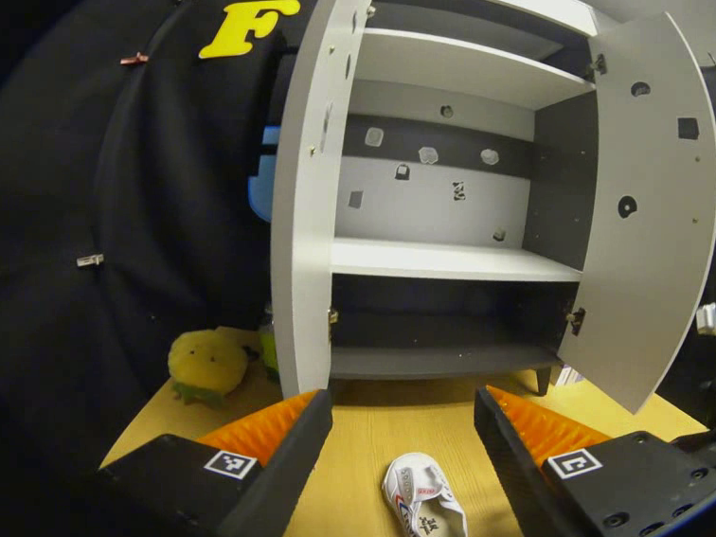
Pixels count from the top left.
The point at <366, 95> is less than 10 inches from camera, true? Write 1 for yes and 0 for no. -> 0
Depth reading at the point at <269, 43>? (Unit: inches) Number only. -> 25.4
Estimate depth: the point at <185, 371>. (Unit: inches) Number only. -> 20.2
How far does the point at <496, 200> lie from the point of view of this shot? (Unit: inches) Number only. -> 26.5
